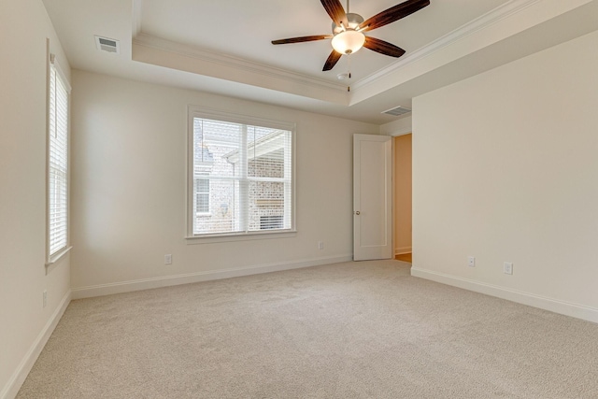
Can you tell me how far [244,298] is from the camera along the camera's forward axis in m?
3.42

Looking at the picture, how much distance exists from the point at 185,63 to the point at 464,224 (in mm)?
4003

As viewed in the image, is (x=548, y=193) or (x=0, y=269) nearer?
(x=0, y=269)

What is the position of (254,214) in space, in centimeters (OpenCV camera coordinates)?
(-70, 23, 464)

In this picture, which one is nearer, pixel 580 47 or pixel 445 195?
pixel 580 47

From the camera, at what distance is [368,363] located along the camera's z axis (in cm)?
203

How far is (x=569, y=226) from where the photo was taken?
2881 mm

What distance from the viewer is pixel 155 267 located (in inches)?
152

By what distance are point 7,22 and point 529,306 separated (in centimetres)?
485

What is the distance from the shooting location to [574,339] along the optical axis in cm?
237

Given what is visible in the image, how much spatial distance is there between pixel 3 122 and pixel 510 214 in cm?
440

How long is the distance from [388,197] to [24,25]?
5307 mm

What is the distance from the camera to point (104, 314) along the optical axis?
115 inches

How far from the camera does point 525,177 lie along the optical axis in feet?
10.5

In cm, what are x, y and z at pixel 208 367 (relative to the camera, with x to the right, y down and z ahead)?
(-61, 114, 200)

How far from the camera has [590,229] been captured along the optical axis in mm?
2752

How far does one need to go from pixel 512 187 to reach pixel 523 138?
54cm

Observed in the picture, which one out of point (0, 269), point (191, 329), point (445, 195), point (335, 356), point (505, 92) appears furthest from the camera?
point (445, 195)

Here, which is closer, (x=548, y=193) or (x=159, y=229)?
(x=548, y=193)

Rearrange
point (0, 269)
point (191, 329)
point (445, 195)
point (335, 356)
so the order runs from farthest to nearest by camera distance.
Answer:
point (445, 195) → point (191, 329) → point (335, 356) → point (0, 269)

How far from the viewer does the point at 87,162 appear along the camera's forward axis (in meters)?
3.48

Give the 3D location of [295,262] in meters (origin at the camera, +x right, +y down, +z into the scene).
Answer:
(-0.05, 1.05, 4.94)

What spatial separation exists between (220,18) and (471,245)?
12.7 feet
